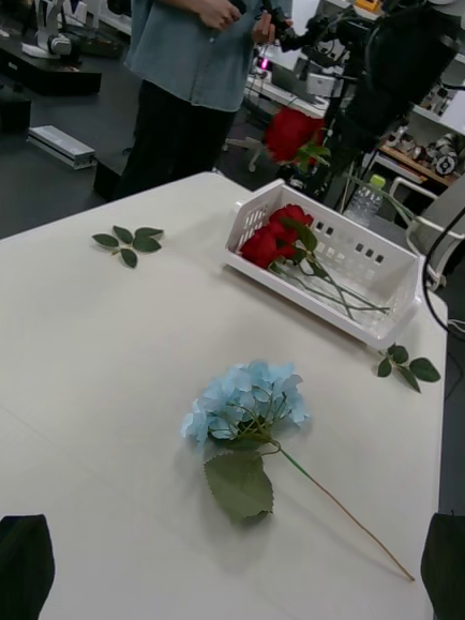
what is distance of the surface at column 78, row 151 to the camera I'd estimate 2.568 m.
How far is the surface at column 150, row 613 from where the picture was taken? 0.339 m from the camera.
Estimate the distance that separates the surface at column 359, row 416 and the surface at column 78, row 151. Around 2.517 m.
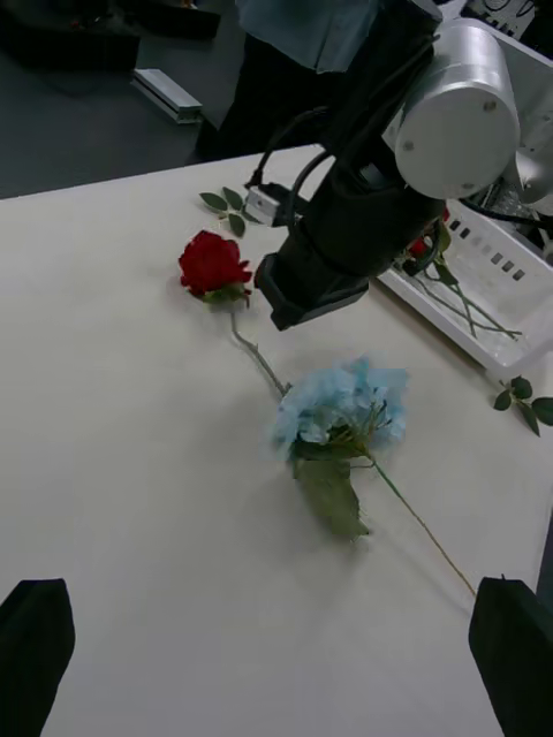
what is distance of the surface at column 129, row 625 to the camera I'd estimate 0.313 m.
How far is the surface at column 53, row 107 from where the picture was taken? 2.035 m from the camera.
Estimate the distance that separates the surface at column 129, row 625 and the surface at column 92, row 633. Around 0.024 m.
